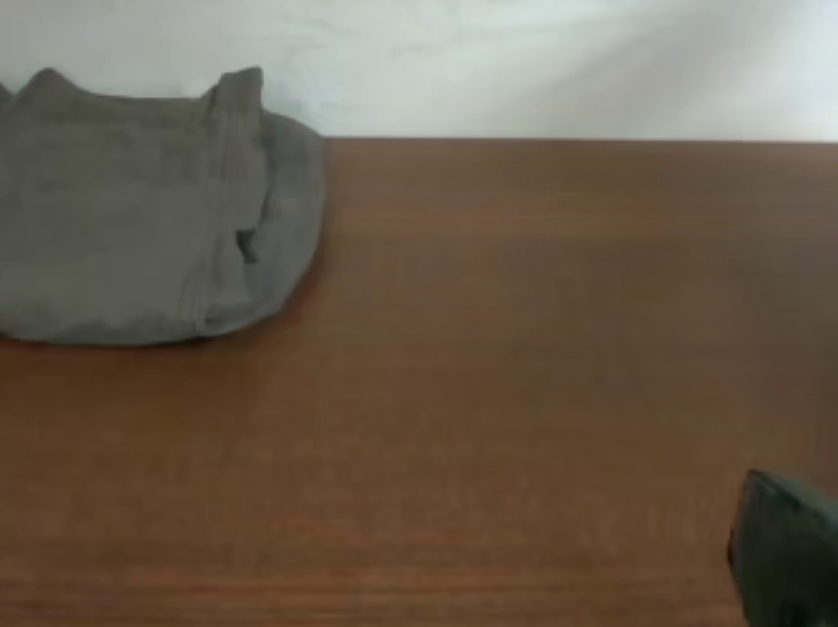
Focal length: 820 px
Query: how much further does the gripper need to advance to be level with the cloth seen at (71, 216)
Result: about 353 millimetres
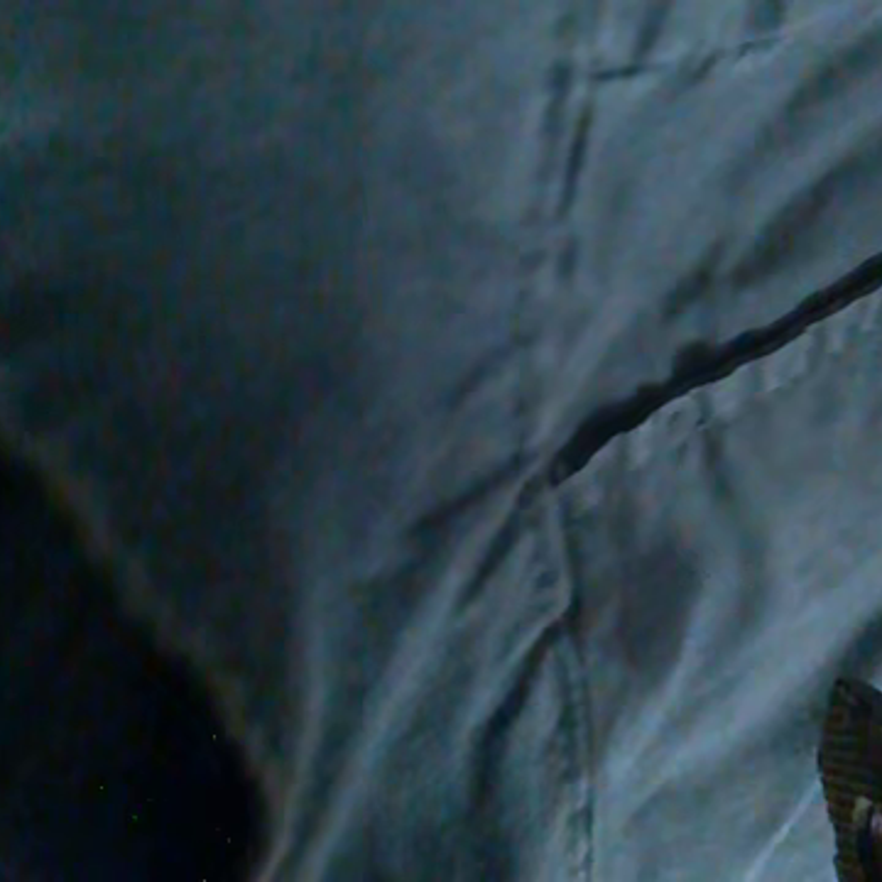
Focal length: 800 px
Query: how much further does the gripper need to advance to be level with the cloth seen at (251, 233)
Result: about 15 millimetres
